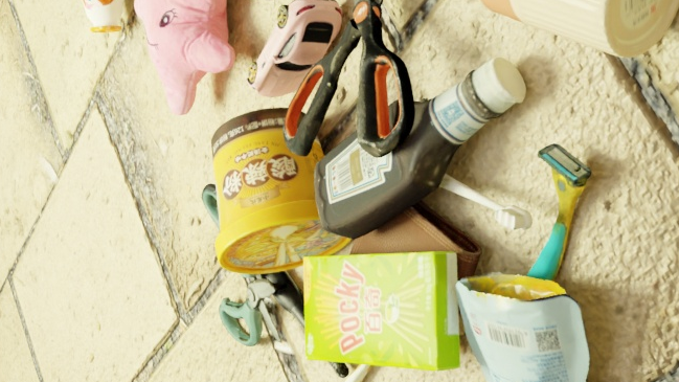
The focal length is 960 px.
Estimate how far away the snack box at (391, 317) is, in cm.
74.0
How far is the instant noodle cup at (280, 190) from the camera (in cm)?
84.0
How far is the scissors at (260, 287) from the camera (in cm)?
95.1
